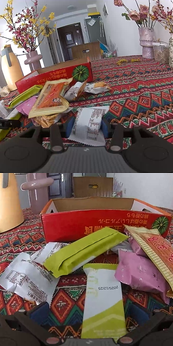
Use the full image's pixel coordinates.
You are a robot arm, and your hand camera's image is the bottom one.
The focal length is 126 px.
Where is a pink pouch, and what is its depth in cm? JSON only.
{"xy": [140, 274], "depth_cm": 16.0}
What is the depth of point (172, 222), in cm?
44.6
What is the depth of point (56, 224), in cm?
23.2
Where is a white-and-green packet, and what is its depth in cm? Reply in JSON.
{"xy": [103, 302], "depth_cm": 13.2}
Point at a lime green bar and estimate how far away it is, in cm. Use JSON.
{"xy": [84, 248], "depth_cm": 18.4}
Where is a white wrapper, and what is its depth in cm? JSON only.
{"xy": [27, 277], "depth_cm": 14.0}
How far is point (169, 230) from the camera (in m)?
0.36
